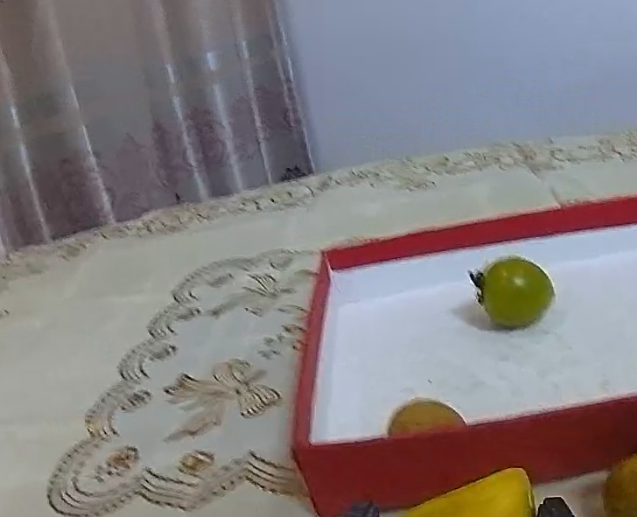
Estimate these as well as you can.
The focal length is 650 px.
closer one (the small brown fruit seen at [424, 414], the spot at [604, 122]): small brown fruit seen at [424, 414]
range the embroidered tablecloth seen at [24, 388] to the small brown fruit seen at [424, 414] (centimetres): 29.1
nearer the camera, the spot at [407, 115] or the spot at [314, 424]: spot at [314, 424]
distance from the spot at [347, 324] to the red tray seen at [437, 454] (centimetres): 15.8
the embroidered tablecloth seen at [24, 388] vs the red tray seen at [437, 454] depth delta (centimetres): 19.1
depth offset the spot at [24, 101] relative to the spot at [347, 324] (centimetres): 61.9
